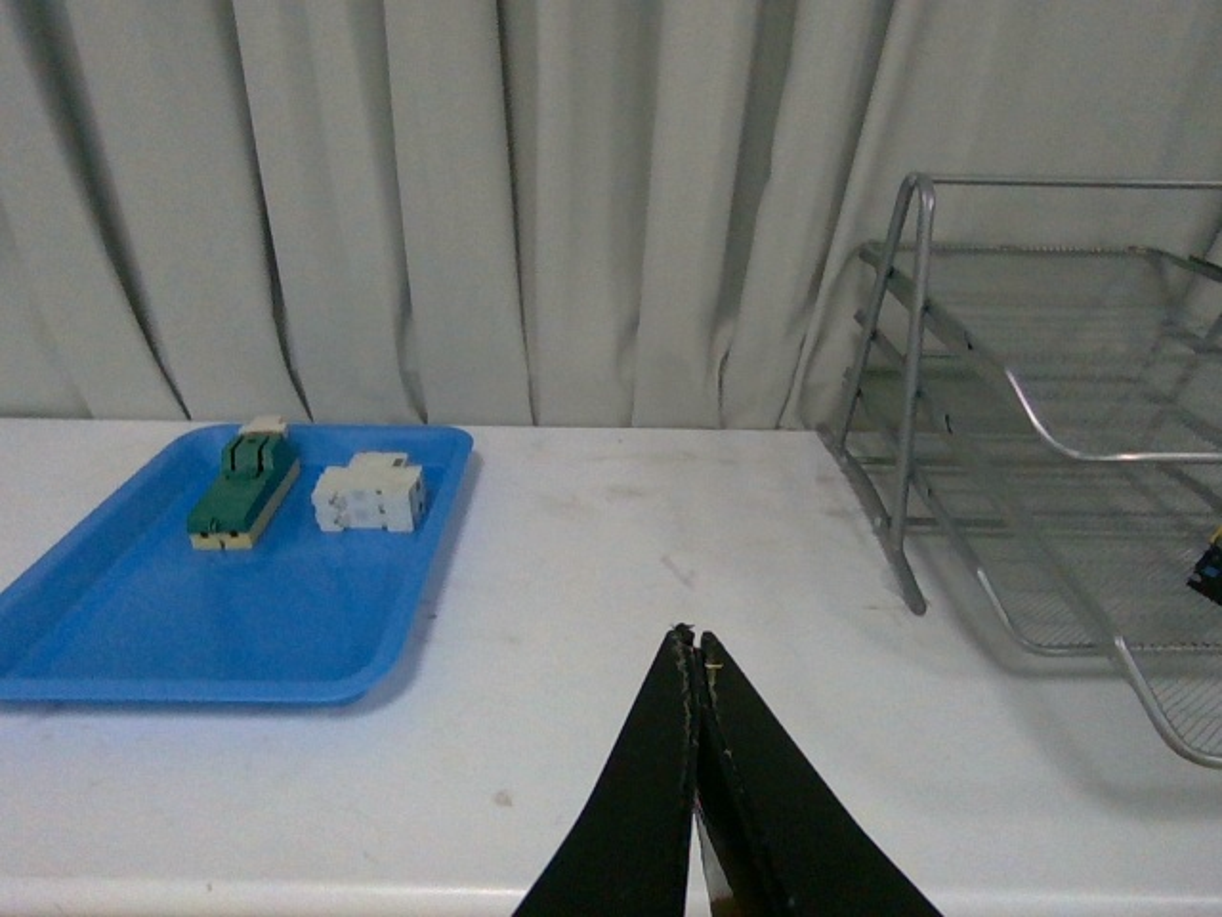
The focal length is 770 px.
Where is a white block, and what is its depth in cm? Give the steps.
Location: (369, 497)
Edge pixels: (314, 491), (424, 491)
Apparent size = 424 − 314 = 110 px
Physical size ≈ 8.1 cm
Depth = focal length × physical size / apparent size = 770 × 8.1 / 110 = 56.7 cm
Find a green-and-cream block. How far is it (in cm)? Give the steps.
Location: (245, 488)
Edge pixels: (218, 472), (277, 508)
Apparent size = √((277 − 218)² + (508 − 472)²) = 69 px
Physical size ≈ 5.5 cm
Depth = focal length × physical size / apparent size = 770 × 5.5 / 69 = 61.4 cm
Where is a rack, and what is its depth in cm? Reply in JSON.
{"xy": [1033, 411], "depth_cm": 39.2}
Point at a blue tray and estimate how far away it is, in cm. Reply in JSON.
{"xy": [117, 629], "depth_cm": 48.9}
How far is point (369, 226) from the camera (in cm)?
62.0
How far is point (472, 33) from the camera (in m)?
0.542
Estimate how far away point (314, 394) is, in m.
0.718
